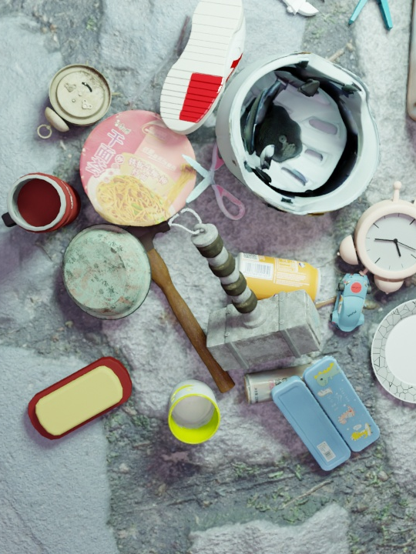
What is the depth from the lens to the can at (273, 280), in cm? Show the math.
Opposite edges: (237, 267), (320, 279)
Real span across the line of sight: about 13.9 cm
Span in the image = sqrt((320 - 237)^2 + (279 - 267)^2) = 84 px
Focal length: about 710 px
Depth = focal length * real span / span in the image = 710 * 13.9 / 84 = 117.5 cm
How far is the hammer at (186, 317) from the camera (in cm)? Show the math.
Opposite edges: (146, 226), (230, 389)
Real span across the line of sight: about 30.8 cm
Span in the image = sqrt((230 - 146)^2 + (389 - 226)^2) = 183 px
Depth = focal length * real span / span in the image = 710 * 30.8 / 183 = 119.5 cm
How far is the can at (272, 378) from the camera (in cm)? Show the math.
Opposite edges: (244, 378), (309, 366)
Real span across the line of sight: about 11.4 cm
Span in the image = sqrt((309 - 244)^2 + (378 - 366)^2) = 66 px
Depth = focal length * real span / span in the image = 710 * 11.4 / 66 = 122.6 cm
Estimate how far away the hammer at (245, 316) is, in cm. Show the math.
Opposite edges: (190, 208), (238, 369)
Real span across the line of sight: about 25.4 cm
Span in the image = sqrt((238 - 190)^2 + (369 - 208)^2) = 168 px
Depth = focal length * real span / span in the image = 710 * 25.4 / 168 = 107.3 cm
